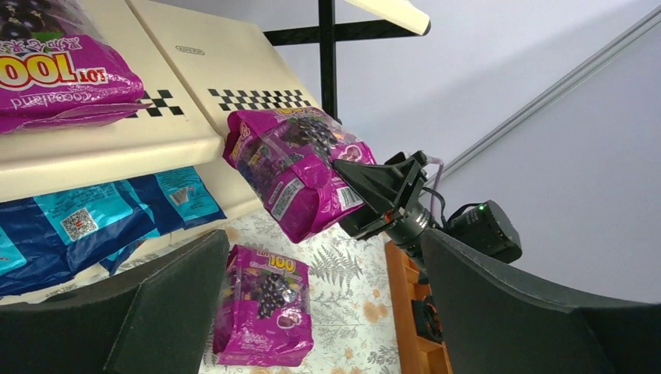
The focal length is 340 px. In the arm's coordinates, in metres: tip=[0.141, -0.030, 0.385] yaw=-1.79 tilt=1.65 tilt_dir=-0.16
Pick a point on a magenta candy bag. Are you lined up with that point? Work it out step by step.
Magenta candy bag: pixel (69, 83)
Where the gripper would land if lowered straight down: (196, 339)
Offset right in the picture ≈ -0.146 m
Offset up in the picture ≈ 0.115 m
Picture right, in the arm's axes = (cos(yaw), sin(yaw)) = (cos(-1.79), sin(-1.79)) = (-0.217, -0.976)
Picture up, in the arm's axes = (-sin(yaw), cos(yaw)) = (0.976, -0.217)
Move = offset right · picture right + offset up · picture up = -0.146 · (-0.217, -0.976) + 0.115 · (0.976, -0.217) = (0.144, 0.118) m
Goal = tip + move = (0.141, -0.030) + (0.144, 0.118) = (0.285, 0.088) m
Distance to move = √(0.144² + 0.118²) = 0.186 m
Lined up (within 0.02 m)? 0.186 ≥ 0.02, so no
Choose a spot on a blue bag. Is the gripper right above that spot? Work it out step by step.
Blue bag: pixel (65, 227)
Where the gripper would land if lowered straight down: (196, 339)
Offset right in the picture ≈ -0.128 m
Offset up in the picture ≈ 0.138 m
Picture right, in the arm's axes = (cos(yaw), sin(yaw)) = (cos(-1.79), sin(-1.79)) = (-0.217, -0.976)
Picture up, in the arm's axes = (-sin(yaw), cos(yaw)) = (0.976, -0.217)
Move = offset right · picture right + offset up · picture up = -0.128 · (-0.217, -0.976) + 0.138 · (0.976, -0.217) = (0.162, 0.095) m
Goal = tip + move = (0.141, -0.030) + (0.162, 0.095) = (0.303, 0.065) m
Distance to move = √(0.162² + 0.095²) = 0.188 m
Lined up (within 0.02 m)? 0.188 ≥ 0.02, so no
